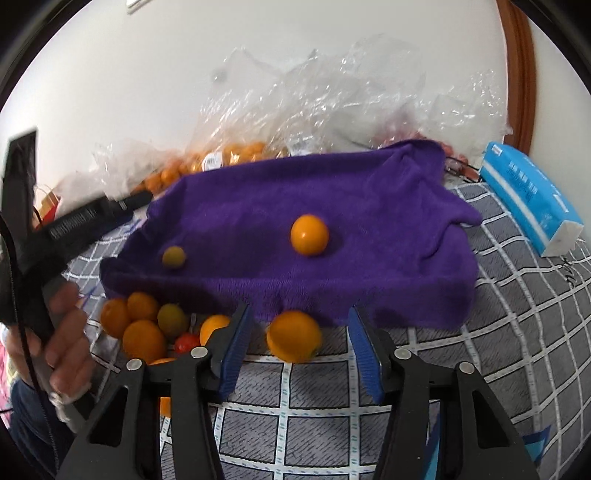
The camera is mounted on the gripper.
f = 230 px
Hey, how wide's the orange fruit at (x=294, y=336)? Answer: around 3.3 centimetres
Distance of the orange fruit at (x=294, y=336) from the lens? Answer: around 12.5 centimetres
